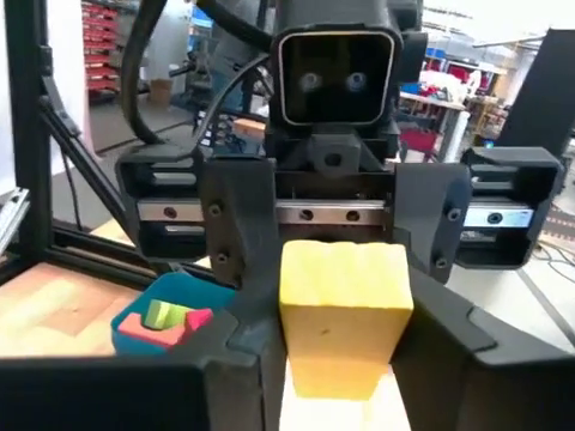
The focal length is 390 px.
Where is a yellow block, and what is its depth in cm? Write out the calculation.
Position in the image: (344, 283)
Edges: (282, 318), (406, 322)
Span in the image = √((406 - 282)² + (322 - 318)²) = 124 px
Real span ≈ 2.6 cm
Distance from the camera = focal length × real span / span in the image = 390 × 2.6 / 124 = 8.2 cm
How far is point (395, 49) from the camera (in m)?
0.147
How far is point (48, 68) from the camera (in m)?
0.468
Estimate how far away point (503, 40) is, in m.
4.503
